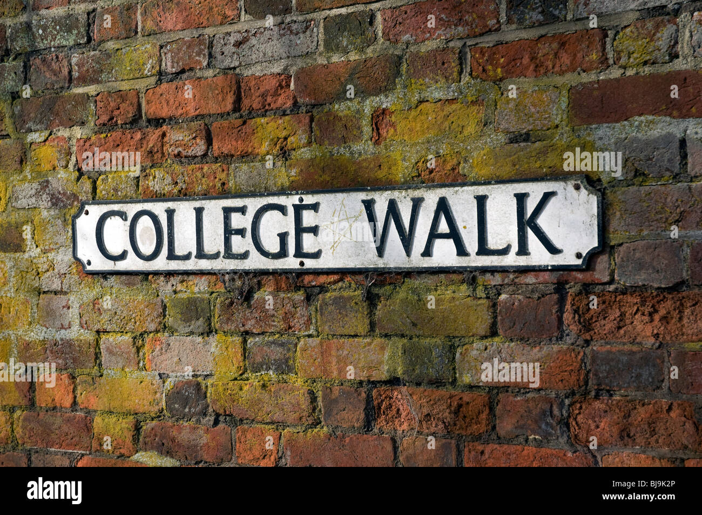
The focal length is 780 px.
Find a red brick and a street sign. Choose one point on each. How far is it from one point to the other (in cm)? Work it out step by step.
Red brick: at (540, 55), depth ≈ 124.0 cm
Street sign: at (346, 231), depth ≈ 131.0 cm
Difference across the image ≈ 41.4 cm
Depth difference = 131.0 − 124.0 = 7.0 cm
Straight-line distance = √(difference across the image² + depth difference²) = √(41.4² + 7.0²) = 42.0 cm
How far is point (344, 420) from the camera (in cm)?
134.0
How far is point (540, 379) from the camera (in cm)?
125.1
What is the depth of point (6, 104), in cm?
150.6
